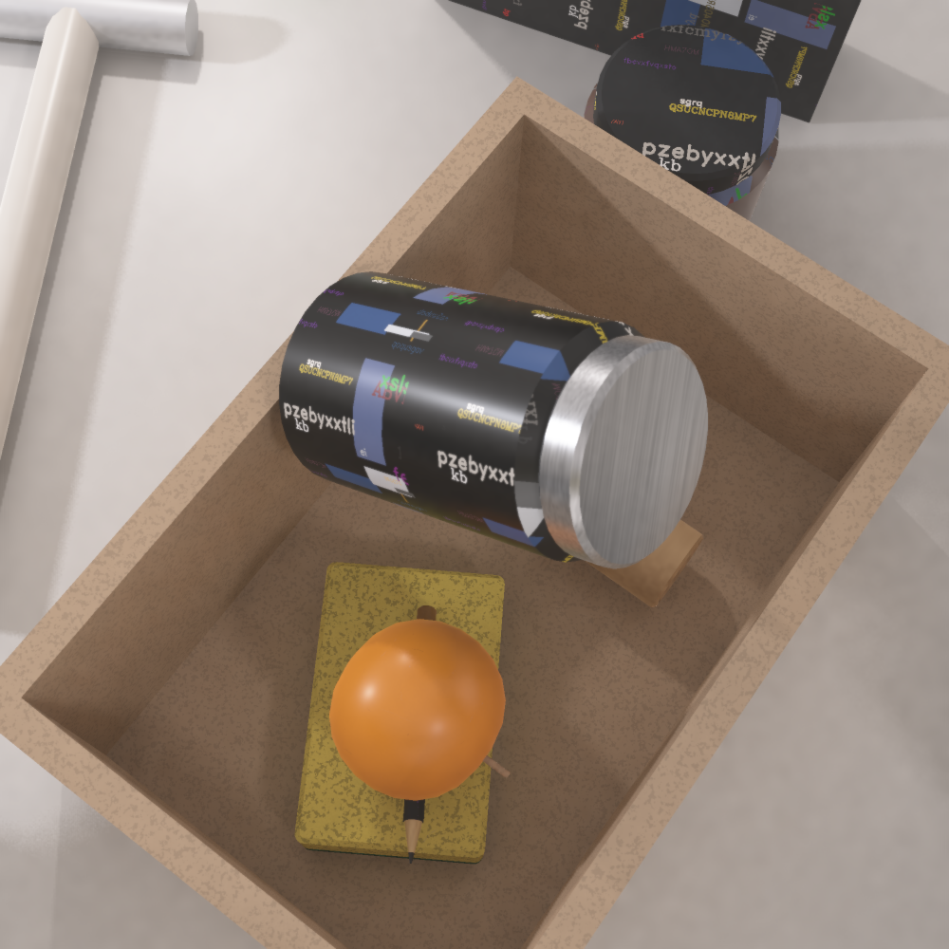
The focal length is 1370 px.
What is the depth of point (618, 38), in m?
0.659
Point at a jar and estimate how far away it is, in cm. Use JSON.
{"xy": [496, 416], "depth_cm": 40.2}
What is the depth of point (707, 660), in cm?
56.6
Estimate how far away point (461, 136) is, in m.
0.655
